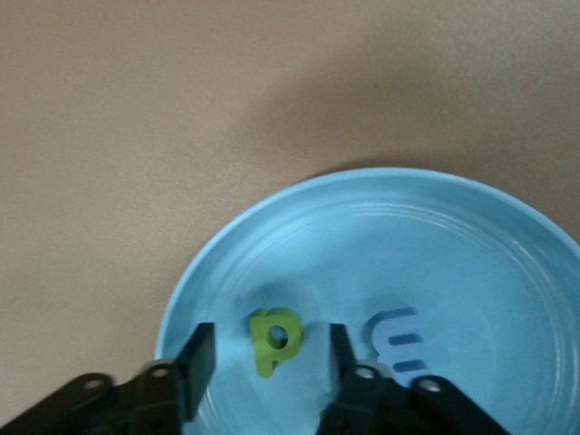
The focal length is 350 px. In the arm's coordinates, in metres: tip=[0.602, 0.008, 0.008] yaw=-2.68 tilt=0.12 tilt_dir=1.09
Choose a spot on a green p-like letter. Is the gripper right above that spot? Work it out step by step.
Green p-like letter: pixel (274, 340)
Spot straight below the gripper: (271, 352)
Gap right in the picture ~ 0.001 m
Gap up in the picture ~ 0.004 m
Picture right, in the arm's axes = (cos(yaw), sin(yaw)) = (cos(-2.68), sin(-2.68)) = (-0.895, -0.445)
Picture up, in the arm's axes = (-sin(yaw), cos(yaw)) = (0.445, -0.895)
Move = gap right * picture right + gap up * picture up = 0.001 * (-0.895, -0.445) + 0.004 * (0.445, -0.895) = (0.001, -0.004) m
Target = tip + move = (0.602, 0.008) + (0.001, -0.004) = (0.603, 0.004) m
Distance to move = sqrt(0.001**2 + (-0.004)**2) = 0.004 m
Lined up (within 0.02 m)? 0.004 < 0.02, so yes
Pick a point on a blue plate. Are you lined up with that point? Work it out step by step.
Blue plate: pixel (507, 273)
Spot straight below the gripper: (271, 352)
Gap right in the picture ~ 0.105 m
Gap up in the picture ~ 0.039 m
Picture right, in the arm's axes = (cos(yaw), sin(yaw)) = (cos(-2.68), sin(-2.68)) = (-0.895, -0.445)
Picture up, in the arm's axes = (-sin(yaw), cos(yaw)) = (0.445, -0.895)
Move = gap right * picture right + gap up * picture up = 0.105 * (-0.895, -0.445) + 0.039 * (0.445, -0.895) = (-0.077, -0.082) m
Target = tip + move = (0.602, 0.008) + (-0.077, -0.082) = (0.525, -0.074) m
Distance to move = sqrt((-0.077)**2 + (-0.082)**2) = 0.112 m
Lined up (within 0.02 m)? 0.112 >= 0.02, so no
